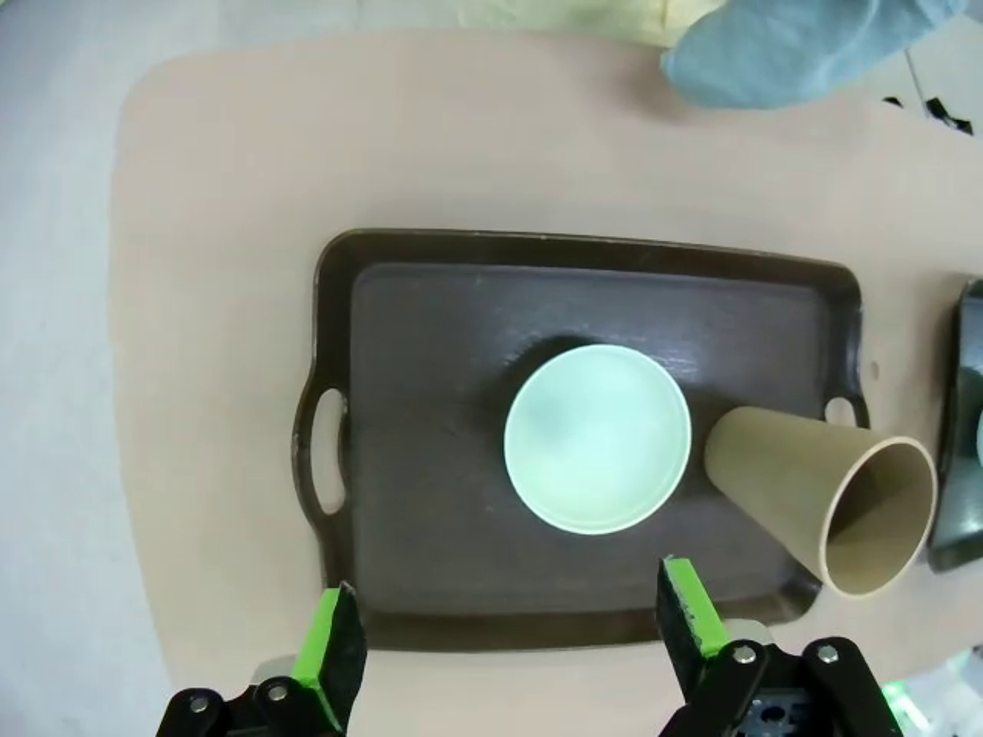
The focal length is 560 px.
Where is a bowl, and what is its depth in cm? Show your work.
Position in the image: (599, 436)
Endpoints: (597, 344), (597, 533)
Span in the image = 533 - 344 = 189 px
Real span ~ 12.4 cm
Depth = focal length * real span / span in the image = 560 * 12.4 / 189 = 36.7 cm
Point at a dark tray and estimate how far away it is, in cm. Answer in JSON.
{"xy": [435, 321], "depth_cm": 35.7}
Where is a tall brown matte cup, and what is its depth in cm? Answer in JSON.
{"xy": [824, 475], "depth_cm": 24.3}
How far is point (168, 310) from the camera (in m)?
0.329
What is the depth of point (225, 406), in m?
0.344
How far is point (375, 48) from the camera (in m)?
0.325
